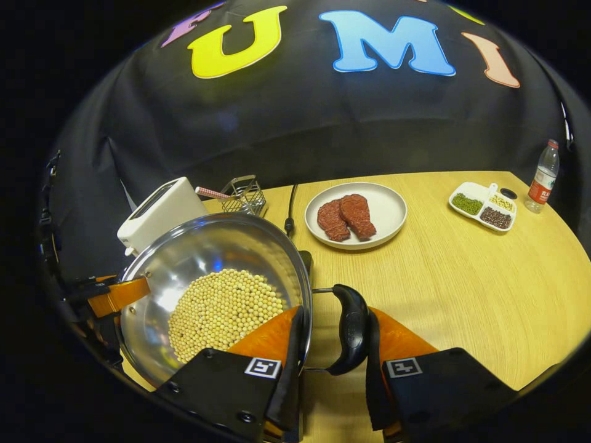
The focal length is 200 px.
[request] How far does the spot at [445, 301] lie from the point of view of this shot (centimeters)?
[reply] Approx. 19.7 centimeters.
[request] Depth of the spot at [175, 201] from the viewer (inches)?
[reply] Approx. 15.0 inches.
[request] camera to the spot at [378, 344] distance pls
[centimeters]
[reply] Approx. 7.6 centimeters.
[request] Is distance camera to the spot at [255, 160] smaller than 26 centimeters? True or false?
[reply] False.
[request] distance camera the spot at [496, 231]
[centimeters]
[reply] Approx. 23.9 centimeters.
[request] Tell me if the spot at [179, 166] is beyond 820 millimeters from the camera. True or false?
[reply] False.
